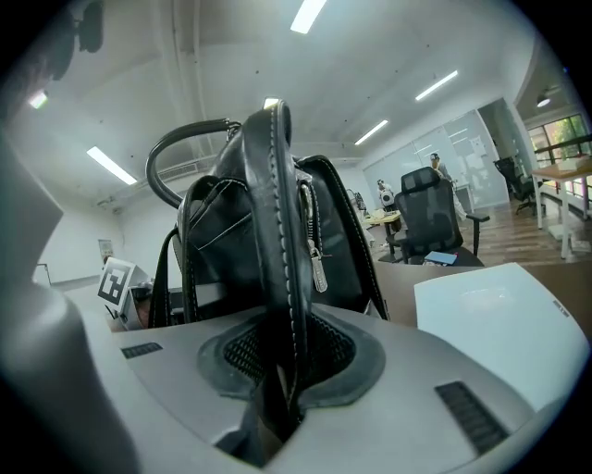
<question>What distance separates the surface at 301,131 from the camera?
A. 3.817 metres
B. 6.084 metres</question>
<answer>A</answer>
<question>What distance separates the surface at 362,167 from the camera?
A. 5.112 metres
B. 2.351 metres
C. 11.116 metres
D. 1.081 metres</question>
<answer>A</answer>
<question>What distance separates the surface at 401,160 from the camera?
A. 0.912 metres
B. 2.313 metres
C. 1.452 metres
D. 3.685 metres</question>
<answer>D</answer>
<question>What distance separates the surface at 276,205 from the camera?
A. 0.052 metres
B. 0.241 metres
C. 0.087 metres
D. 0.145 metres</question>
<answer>C</answer>
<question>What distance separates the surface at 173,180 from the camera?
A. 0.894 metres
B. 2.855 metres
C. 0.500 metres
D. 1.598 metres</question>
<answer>B</answer>
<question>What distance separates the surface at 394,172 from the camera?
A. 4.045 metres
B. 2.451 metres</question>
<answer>A</answer>
